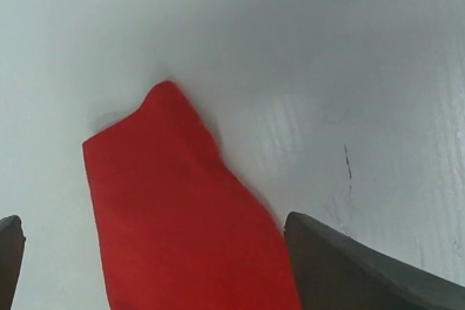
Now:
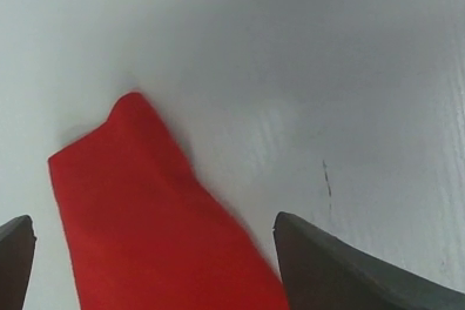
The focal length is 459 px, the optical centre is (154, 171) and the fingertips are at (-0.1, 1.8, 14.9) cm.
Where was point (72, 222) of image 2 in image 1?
[102, 204]
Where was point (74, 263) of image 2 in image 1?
[102, 245]
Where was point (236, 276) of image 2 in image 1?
[260, 257]
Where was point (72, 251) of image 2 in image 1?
[100, 233]
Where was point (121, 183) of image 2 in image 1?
[152, 167]
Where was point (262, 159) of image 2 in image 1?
[287, 144]
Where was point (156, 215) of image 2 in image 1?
[184, 198]
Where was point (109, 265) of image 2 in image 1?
[137, 246]
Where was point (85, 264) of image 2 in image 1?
[113, 246]
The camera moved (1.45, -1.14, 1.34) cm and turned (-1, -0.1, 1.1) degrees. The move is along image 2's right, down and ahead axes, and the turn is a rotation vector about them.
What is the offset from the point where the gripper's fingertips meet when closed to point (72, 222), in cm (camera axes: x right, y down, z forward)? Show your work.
Match in image 1: (102, 204)
Lens distortion: small
Without the rotation = (102, 204) rotated by (1, 0.1, -1.1) degrees = (103, 197)
Parallax in x = 103 - 72 = 31 px
Pixels from centre = 103 - 154 = -51 px
Depth = (focal length * move right - pixels from centre * move ahead) / parallax = (459 * 1.45 - (-51) * 1.34) / 31 = (665.55 - (-68.34)) / 31 = 733.89 / 31 = 23.7 cm
Right of the camera = (x - centre x) * depth / focal length = (72 - 154) * 23.7 / 459 = -4.2 cm
Down from the camera = (y - centre y) * depth / focal length = (222 - 171) * 23.7 / 459 = 2.6 cm
From the fingertips = (right, down, depth) - fingertips = (-4.2, 2.6, 23.7) - (-0.1, 1.8, 14.9) = (-4.1, 0.8, 8.8) cm
If I closed now, would that point be between the fingertips? no
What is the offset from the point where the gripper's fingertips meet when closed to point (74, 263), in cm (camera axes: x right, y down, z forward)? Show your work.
Match in image 1: (102, 245)
Lens distortion: small
Without the rotation = (102, 245) rotated by (1, 0.1, -1.1) degrees = (104, 238)
Parallax in x = 104 - 74 = 30 px
Pixels from centre = 104 - 154 = -50 px
Depth = (focal length * move right - pixels from centre * move ahead) / parallax = (459 * 1.45 - (-50) * 1.34) / 30 = (665.55 - (-67)) / 30 = 732.55 / 30 = 24.4 cm
Right of the camera = (x - centre x) * depth / focal length = (74 - 154) * 24.4 / 459 = -4.3 cm
Down from the camera = (y - centre y) * depth / focal length = (263 - 171) * 24.4 / 459 = 4.9 cm
From the fingertips = (right, down, depth) - fingertips = (-4.3, 4.9, 24.4) - (-0.1, 1.8, 14.9) = (-4.2, 3.1, 9.5) cm
If I closed now, would that point be between the fingertips? no
